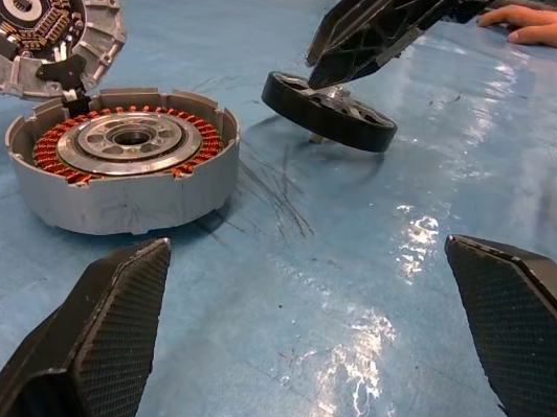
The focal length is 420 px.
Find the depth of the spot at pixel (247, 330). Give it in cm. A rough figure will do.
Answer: around 16 centimeters
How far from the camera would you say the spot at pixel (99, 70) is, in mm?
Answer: around 229 millimeters
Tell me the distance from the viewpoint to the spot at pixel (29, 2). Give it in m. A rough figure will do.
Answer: around 0.21 meters
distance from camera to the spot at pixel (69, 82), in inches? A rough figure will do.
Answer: around 8 inches
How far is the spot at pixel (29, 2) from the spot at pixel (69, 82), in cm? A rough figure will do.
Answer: around 4 centimeters
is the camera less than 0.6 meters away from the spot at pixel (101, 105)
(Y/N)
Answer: Y
